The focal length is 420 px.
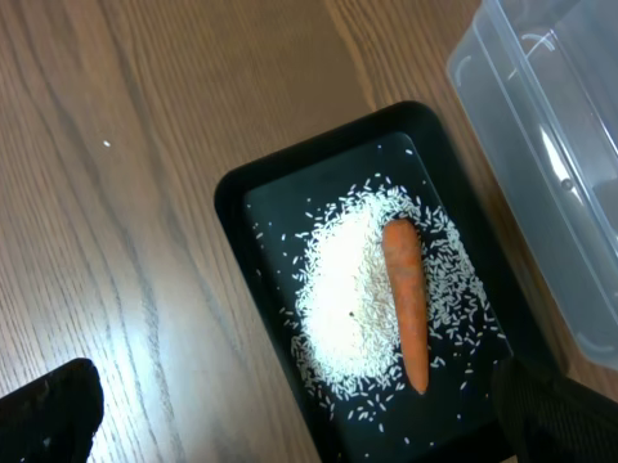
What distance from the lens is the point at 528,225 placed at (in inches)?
13.62

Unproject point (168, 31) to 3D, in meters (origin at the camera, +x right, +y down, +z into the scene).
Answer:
(-0.125, -0.178, 0.366)

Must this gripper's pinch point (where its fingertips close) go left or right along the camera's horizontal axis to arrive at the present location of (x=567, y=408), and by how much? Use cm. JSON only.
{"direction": "right", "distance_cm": 4.7}

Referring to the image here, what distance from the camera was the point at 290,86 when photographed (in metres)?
0.367

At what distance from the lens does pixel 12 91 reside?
34.8 centimetres

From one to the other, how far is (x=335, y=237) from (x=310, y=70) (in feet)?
0.496

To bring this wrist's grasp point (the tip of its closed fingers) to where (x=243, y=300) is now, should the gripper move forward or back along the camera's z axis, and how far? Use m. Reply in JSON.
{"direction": "forward", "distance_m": 0.244}

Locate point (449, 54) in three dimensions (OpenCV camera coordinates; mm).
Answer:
(127, -161, 382)

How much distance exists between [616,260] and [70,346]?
395 millimetres

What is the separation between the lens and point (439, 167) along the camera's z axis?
0.358 m

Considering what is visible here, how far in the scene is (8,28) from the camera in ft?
1.166

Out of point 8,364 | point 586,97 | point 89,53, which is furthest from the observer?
point 586,97

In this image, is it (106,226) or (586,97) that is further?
(586,97)

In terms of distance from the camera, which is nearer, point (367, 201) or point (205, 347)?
point (205, 347)

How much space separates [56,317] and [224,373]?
14.3 cm

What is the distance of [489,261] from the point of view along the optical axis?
351 millimetres

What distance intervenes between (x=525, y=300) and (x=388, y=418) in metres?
0.148

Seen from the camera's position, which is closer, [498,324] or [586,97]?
[498,324]

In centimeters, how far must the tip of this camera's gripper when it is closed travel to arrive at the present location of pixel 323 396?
25.7

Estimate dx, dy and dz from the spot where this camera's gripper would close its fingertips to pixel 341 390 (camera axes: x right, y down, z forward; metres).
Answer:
(0.030, 0.093, 0.239)

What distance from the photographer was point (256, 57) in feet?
1.209

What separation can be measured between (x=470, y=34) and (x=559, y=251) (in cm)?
17.8

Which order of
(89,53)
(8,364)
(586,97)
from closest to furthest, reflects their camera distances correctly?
(8,364), (89,53), (586,97)

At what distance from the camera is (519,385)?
84mm

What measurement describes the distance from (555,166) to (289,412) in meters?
0.266

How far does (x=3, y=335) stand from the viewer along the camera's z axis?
1.056 feet

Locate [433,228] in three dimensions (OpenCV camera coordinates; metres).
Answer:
(0.105, -0.003, 0.357)
